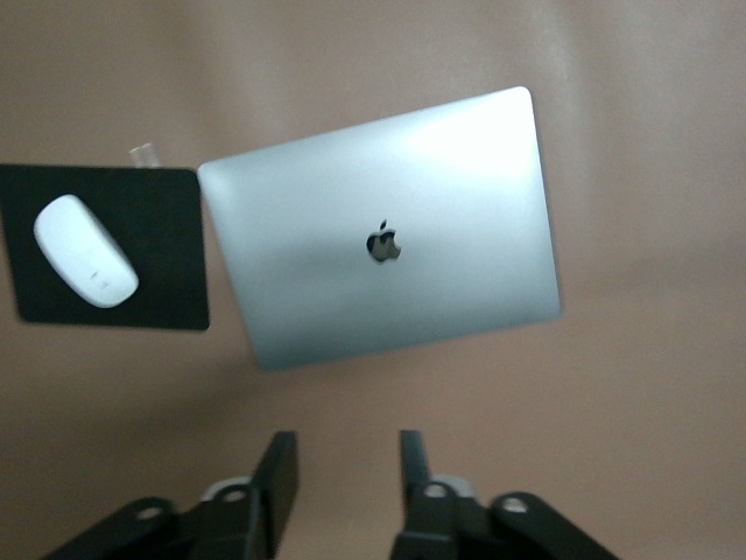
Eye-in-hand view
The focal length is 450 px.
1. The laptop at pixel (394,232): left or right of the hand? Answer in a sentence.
Relative to the gripper, the laptop at pixel (394,232) is on the right.
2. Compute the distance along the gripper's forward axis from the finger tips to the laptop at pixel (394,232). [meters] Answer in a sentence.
The along-axis distance from the fingertips to the laptop at pixel (394,232) works out to 0.263 m.
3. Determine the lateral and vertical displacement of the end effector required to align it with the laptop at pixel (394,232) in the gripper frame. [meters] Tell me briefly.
Move the gripper 0.026 m right and 0.088 m up.
